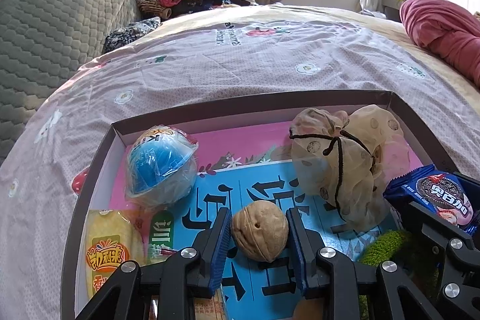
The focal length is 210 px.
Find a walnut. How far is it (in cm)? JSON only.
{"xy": [259, 230], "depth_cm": 10.0}
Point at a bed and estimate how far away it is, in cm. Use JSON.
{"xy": [263, 55], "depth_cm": 30.3}
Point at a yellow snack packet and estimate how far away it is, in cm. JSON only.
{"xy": [108, 249], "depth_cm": 9.1}
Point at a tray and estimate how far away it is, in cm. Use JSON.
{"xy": [250, 105], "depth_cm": 18.5}
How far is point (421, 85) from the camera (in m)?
0.26
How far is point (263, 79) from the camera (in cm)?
24.9
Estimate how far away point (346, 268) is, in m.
0.07
